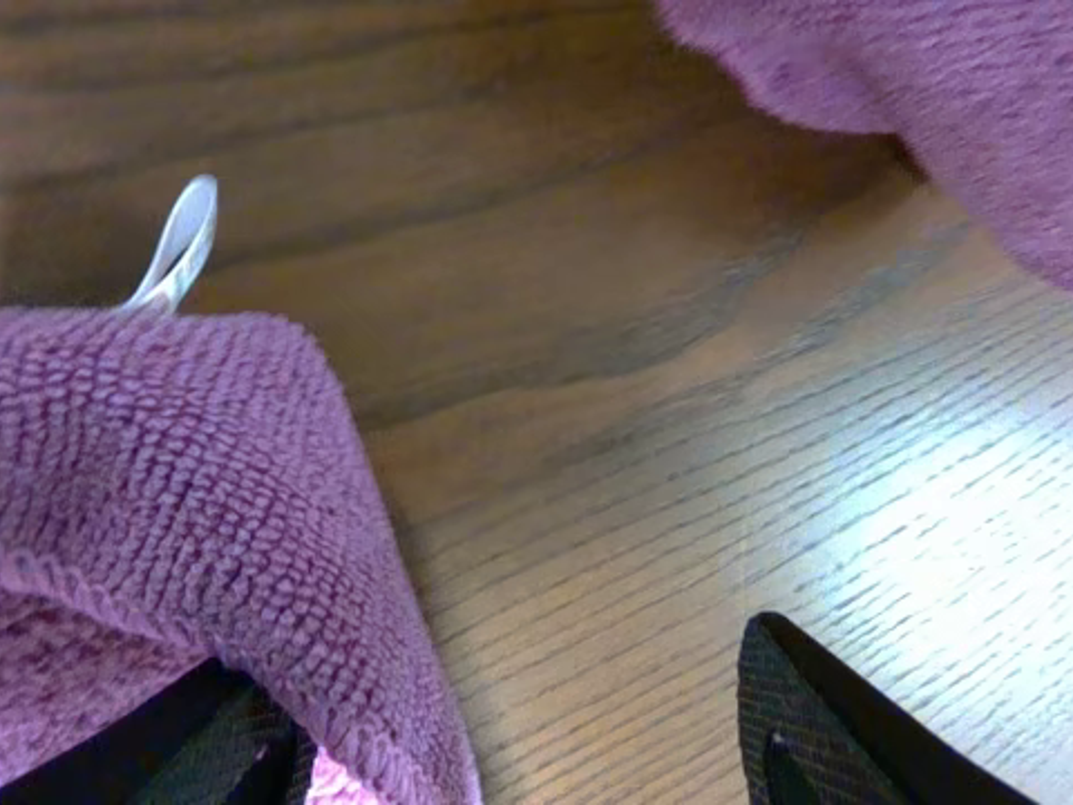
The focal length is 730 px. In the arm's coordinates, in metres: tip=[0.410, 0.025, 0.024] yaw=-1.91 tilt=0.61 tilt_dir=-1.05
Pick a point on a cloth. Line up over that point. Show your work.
Cloth: pixel (103, 510)
Spot straight below the gripper: (450, 604)
Error right in the picture ≈ -0.049 m
Error up in the picture ≈ 0.022 m
Picture right, in the arm's axes = (cos(yaw), sin(yaw)) = (cos(-1.91), sin(-1.91)) = (-0.333, -0.943)
Picture up, in the arm's axes = (-sin(yaw), cos(yaw)) = (0.943, -0.333)
Move = error right * picture right + error up * picture up = -0.049 * (-0.333, -0.943) + 0.022 * (0.943, -0.333) = (0.037, 0.039) m
Goal = tip + move = (0.410, 0.025) + (0.037, 0.039) = (0.447, 0.064) m
Length of the move = sqrt(0.037^2 + 0.039^2) = 0.054 m
Lined up before the move (within 0.02 m)? 0.054 >= 0.02, so no
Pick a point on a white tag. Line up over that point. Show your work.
White tag: pixel (188, 233)
Spot straight below the gripper: (450, 604)
Error right in the picture ≈ -0.041 m
Error up in the picture ≈ 0.060 m
Picture right, in the arm's axes = (cos(yaw), sin(yaw)) = (cos(-1.91), sin(-1.91)) = (-0.333, -0.943)
Picture up, in the arm's axes = (-sin(yaw), cos(yaw)) = (0.943, -0.333)
Move = error right * picture right + error up * picture up = -0.041 * (-0.333, -0.943) + 0.060 * (0.943, -0.333) = (0.070, 0.019) m
Goal = tip + move = (0.410, 0.025) + (0.070, 0.019) = (0.480, 0.044) m
Length of the move = sqrt(0.070^2 + 0.019^2) = 0.073 m
Lined up before the move (within 0.02 m)? 0.073 >= 0.02, so no
